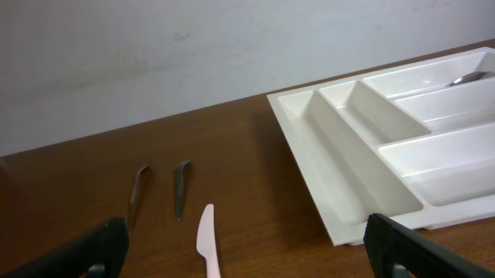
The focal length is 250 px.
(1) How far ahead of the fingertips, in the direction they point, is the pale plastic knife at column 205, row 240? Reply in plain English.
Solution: Ignoring sideways offset, the pale plastic knife at column 205, row 240 is ahead of the fingertips along the gripper's pointing direction by 13.9 cm.
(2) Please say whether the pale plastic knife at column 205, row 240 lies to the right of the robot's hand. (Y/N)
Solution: N
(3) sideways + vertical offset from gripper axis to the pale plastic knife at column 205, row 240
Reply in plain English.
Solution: The in-plane displacement from the gripper axis to the pale plastic knife at column 205, row 240 amounts to 5.0 cm left and 16.1 cm down.
